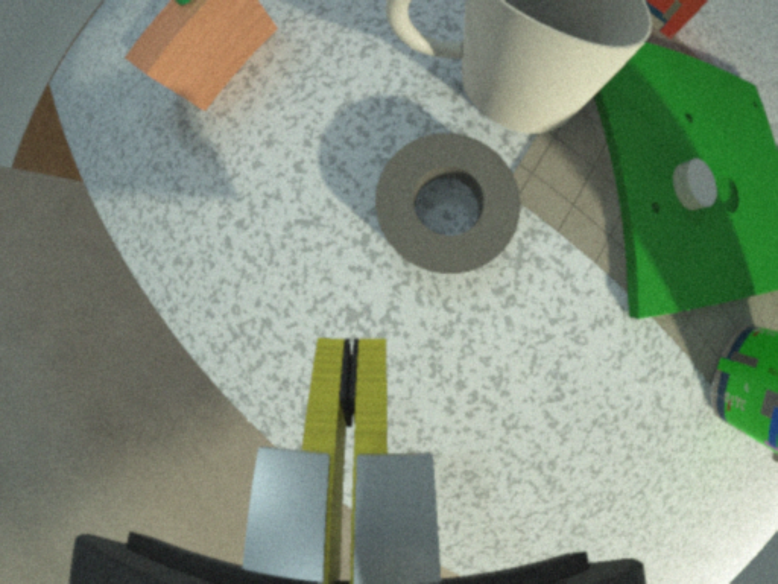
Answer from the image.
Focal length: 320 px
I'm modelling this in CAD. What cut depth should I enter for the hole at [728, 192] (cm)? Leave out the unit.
0.4
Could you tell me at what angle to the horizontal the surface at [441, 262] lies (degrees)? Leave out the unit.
0
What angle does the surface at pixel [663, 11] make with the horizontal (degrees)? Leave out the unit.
90
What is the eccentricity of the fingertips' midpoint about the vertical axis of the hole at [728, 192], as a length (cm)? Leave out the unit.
24.9
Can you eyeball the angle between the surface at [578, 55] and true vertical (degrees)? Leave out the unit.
0
